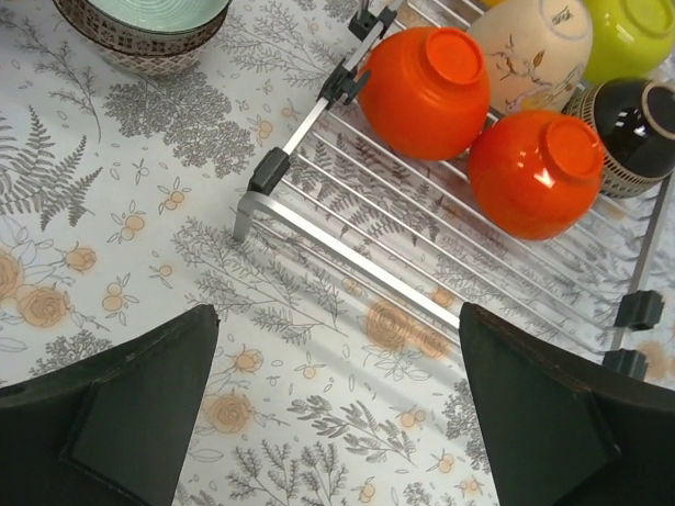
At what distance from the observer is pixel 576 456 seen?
7.4 cm

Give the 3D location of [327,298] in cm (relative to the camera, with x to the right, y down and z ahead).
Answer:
(-0.8, 3.6, 34.7)

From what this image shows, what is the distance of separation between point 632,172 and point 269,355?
0.338 m

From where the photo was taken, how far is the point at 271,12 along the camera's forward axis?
39.6cm

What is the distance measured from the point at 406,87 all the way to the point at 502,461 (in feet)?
0.869

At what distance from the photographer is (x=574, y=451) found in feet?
0.245

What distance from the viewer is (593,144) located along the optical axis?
32.2 centimetres

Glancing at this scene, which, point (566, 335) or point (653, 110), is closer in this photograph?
point (653, 110)

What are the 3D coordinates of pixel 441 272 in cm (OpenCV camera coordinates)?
(9.2, 1.7, 37.9)

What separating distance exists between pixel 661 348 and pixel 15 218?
0.578 metres

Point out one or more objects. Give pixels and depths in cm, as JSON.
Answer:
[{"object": "red-orange bowls", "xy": [429, 90], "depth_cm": 30.7}]

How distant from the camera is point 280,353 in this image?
327 millimetres

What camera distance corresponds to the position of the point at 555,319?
399 mm

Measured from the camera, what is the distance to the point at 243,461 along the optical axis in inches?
11.91

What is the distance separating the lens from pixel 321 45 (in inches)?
15.80

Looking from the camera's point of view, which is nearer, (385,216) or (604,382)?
(604,382)

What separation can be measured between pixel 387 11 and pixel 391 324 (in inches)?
9.87
